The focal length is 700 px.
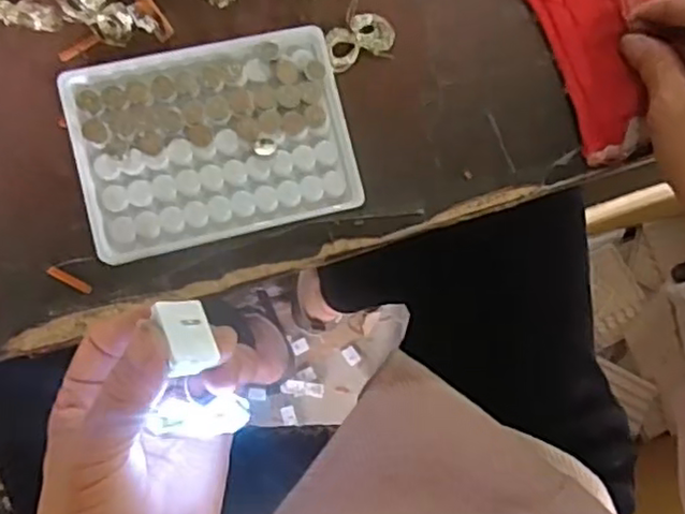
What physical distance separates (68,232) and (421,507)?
0.808ft

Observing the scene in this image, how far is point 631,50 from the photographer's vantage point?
1.232ft

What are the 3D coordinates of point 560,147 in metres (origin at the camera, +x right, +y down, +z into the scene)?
(0.118, -0.059, 0.376)

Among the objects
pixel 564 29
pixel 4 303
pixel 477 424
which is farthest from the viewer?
pixel 477 424

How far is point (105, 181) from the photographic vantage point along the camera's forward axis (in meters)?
0.349

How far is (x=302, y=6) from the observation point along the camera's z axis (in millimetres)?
378

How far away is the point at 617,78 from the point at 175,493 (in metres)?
0.304

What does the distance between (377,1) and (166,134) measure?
0.131m

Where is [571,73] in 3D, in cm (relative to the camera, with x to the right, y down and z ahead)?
(12.4, -9.9, 37.8)

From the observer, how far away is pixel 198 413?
27.5 centimetres

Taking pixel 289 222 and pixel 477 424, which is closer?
pixel 289 222

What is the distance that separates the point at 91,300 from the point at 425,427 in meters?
0.207

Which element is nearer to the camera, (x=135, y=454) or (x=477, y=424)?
(x=135, y=454)

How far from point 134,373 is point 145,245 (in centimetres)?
10.4

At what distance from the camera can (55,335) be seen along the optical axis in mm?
346

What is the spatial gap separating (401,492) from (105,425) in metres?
0.207

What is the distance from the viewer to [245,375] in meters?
0.825

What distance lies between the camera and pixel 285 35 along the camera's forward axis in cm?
36.2

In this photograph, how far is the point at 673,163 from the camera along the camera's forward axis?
0.337 m

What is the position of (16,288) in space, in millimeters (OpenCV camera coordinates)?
(-155, 15, 346)

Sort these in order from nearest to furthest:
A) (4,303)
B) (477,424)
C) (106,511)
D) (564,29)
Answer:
1. (106,511)
2. (4,303)
3. (564,29)
4. (477,424)

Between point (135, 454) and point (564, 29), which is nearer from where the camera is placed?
point (135, 454)

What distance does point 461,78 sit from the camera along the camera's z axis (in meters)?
0.376
